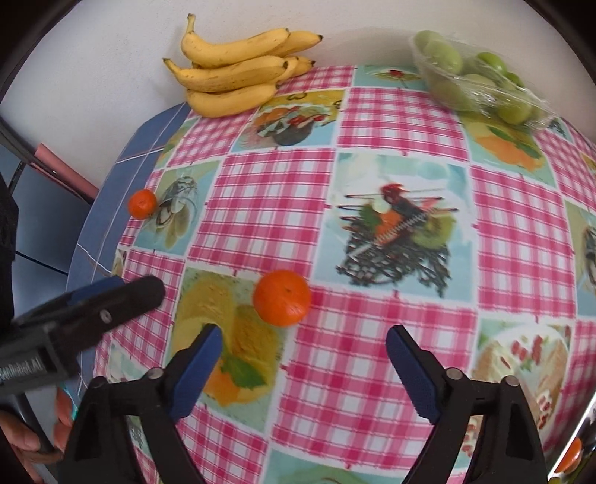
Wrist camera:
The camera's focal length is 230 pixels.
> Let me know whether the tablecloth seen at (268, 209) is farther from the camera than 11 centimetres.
Yes.
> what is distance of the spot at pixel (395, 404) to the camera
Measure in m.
0.118 metres.
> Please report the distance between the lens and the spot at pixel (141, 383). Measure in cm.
5.8 centimetres.
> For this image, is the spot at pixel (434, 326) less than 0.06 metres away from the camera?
No.
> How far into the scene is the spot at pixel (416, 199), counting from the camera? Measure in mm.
155 millimetres.
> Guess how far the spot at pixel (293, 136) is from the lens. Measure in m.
0.210 metres.
